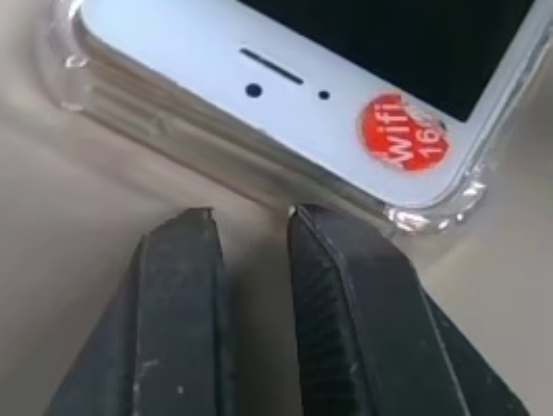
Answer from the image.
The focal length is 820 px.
the red round sticker breadth (m) = 0.012
estimated depth of the red round sticker (m) = 0.104
